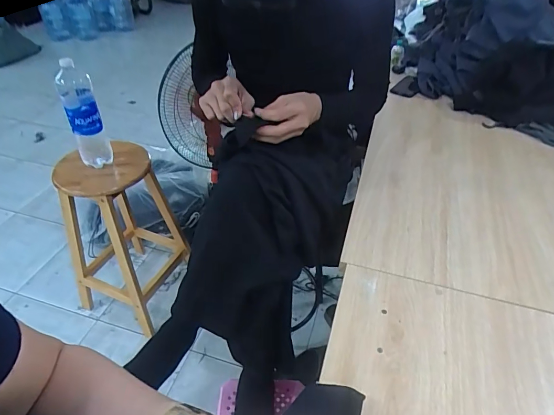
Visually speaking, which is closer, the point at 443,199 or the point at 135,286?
the point at 443,199

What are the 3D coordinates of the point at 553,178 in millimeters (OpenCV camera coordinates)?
(605, -64, 829)

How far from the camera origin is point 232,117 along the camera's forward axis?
27.49 inches

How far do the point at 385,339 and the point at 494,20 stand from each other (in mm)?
940

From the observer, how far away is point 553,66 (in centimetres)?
96.4

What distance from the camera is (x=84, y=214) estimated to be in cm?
152.0

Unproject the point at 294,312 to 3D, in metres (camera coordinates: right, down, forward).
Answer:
(0.069, 0.411, 1.478)

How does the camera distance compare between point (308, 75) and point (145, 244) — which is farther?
point (145, 244)

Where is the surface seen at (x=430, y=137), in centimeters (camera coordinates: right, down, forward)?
(39.0, -17.8, 95.6)

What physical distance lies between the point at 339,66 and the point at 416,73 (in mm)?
461

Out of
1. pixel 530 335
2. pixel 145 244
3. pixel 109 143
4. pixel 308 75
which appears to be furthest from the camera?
pixel 145 244

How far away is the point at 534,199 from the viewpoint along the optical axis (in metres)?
0.782

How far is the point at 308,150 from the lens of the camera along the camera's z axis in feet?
2.411

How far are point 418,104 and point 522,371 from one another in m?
0.784

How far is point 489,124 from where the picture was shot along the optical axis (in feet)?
3.295

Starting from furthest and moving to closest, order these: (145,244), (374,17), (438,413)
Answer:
(145,244), (374,17), (438,413)

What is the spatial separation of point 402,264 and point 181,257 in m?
1.007

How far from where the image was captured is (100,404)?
0.295m

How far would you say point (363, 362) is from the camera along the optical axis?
0.519 m

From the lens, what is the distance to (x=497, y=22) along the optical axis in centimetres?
101.4

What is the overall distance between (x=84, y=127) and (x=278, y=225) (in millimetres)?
648

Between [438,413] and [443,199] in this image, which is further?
[443,199]

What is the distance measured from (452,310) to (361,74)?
2.080 feet
